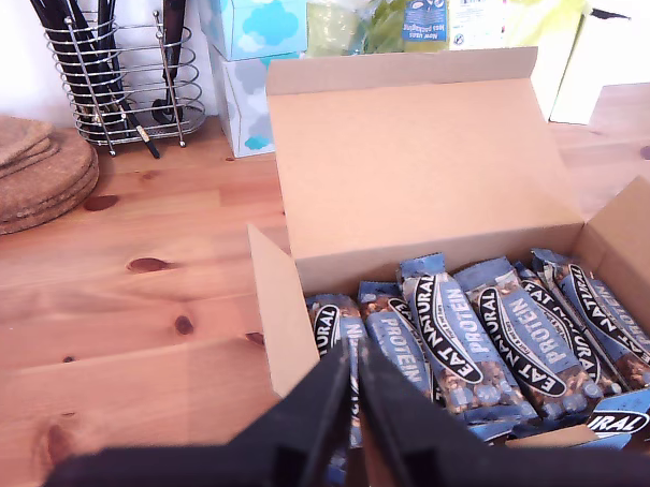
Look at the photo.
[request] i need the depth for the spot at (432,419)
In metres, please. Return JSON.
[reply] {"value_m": 0.086}
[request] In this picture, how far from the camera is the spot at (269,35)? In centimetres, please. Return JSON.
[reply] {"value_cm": 54.6}
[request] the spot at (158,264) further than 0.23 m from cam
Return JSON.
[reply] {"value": true}
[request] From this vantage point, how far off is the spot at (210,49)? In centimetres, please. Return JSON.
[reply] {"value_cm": 61.9}
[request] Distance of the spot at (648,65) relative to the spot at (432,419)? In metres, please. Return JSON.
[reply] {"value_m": 0.934}
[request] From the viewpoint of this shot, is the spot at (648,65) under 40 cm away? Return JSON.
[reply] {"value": false}
